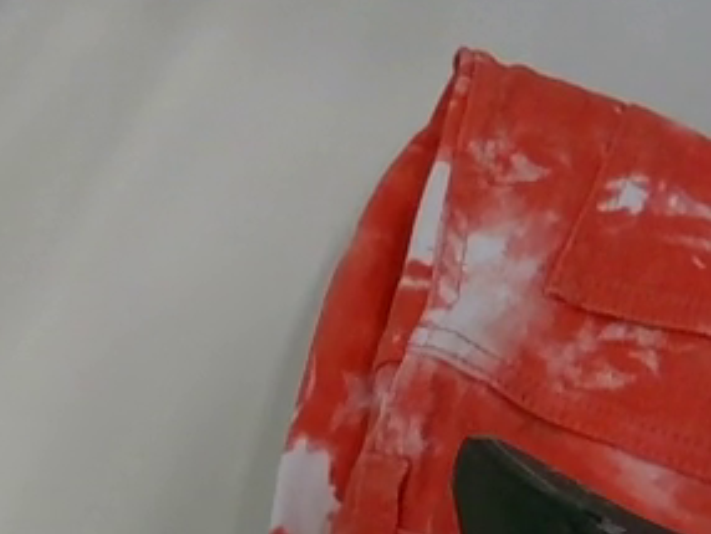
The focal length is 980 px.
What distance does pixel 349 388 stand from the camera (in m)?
0.333

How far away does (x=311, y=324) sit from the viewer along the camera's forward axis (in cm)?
46.9

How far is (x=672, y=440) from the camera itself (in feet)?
0.962

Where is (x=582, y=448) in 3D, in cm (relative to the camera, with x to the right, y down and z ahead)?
(6.5, 5.3, 29.6)

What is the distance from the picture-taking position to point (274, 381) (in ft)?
1.486

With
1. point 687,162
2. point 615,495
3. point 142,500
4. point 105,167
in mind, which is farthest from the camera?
point 105,167

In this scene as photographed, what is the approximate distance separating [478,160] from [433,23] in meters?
0.258

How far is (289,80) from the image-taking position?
0.543 m

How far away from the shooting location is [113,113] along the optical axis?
0.530m

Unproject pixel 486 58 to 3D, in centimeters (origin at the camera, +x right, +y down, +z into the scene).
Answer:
(4.4, -7.2, 35.7)

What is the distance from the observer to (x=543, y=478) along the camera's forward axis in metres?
0.128

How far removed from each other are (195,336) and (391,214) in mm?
142

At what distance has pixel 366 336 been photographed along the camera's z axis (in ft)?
1.117

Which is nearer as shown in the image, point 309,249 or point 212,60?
point 309,249

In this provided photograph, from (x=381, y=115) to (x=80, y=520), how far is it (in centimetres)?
26.2

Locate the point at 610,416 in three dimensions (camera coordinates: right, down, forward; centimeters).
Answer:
(7.3, 4.4, 29.9)

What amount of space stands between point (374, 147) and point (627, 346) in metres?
0.244

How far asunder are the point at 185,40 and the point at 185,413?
8.99 inches

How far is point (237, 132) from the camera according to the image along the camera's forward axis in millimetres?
525

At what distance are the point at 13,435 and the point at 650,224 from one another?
28.7 cm

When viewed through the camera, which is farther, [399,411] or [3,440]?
[3,440]

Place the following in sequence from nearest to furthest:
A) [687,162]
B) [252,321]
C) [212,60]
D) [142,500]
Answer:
[687,162]
[142,500]
[252,321]
[212,60]

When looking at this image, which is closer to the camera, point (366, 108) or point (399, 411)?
point (399, 411)
